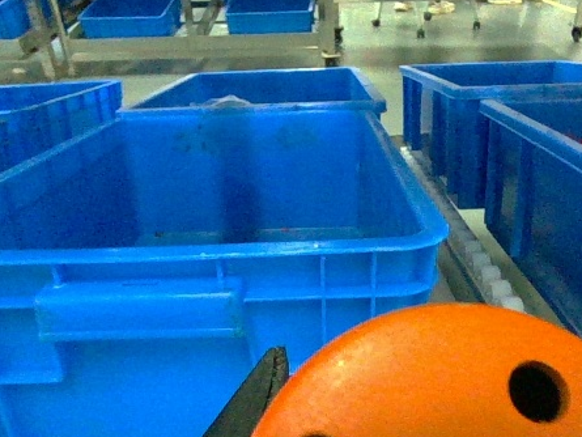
camera range to the spot at x=100, y=237:
59 centimeters
camera range to the spot at x=457, y=296:
59 centimeters
camera range to the spot at x=256, y=203:
69 centimeters
camera range to the spot at x=64, y=225:
51 centimeters
camera range to the spot at x=164, y=270:
27 centimeters
